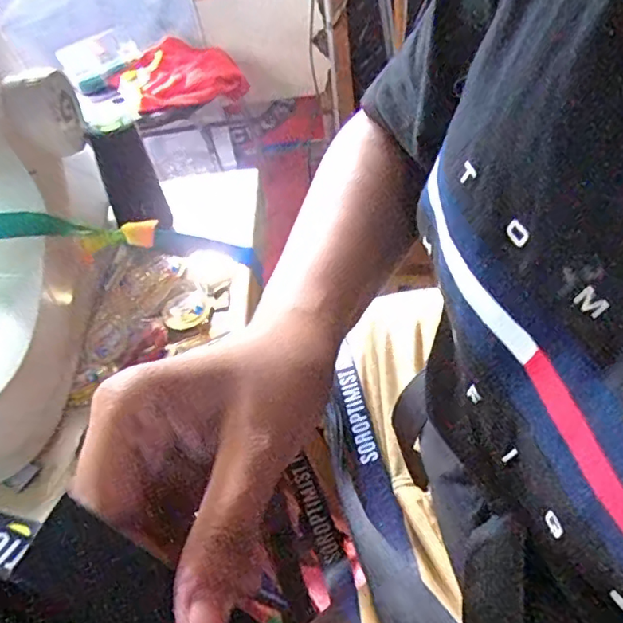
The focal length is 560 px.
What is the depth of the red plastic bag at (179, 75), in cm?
129.5
